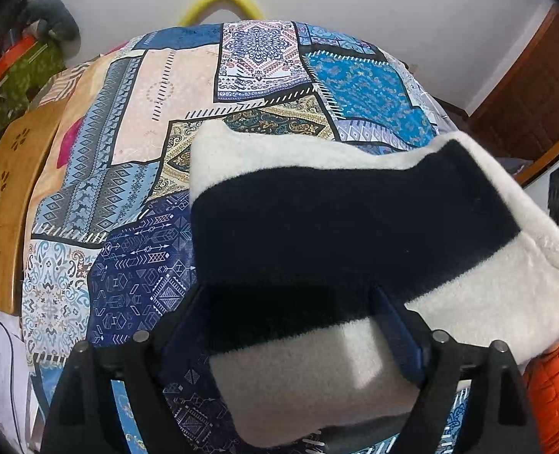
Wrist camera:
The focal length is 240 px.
- camera depth of the bed near (x=144, y=125) (millimeters): 314
- camera depth of the point at (x=265, y=307) (millimeters): 103
- camera depth of the point at (x=161, y=70) (millimeters): 339
- camera depth of the sweater near (x=348, y=223) (millimeters): 122
- camera depth of the point at (x=314, y=217) (millimeters): 124
